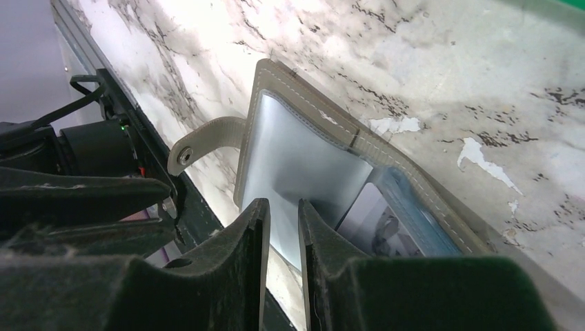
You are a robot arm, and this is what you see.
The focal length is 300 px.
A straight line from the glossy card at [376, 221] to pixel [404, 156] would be 3 cm long.
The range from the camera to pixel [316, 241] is 9 cm.
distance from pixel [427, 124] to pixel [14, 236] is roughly 18 cm
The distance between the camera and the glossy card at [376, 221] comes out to 12 cm.
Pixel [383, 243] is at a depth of 12 cm.
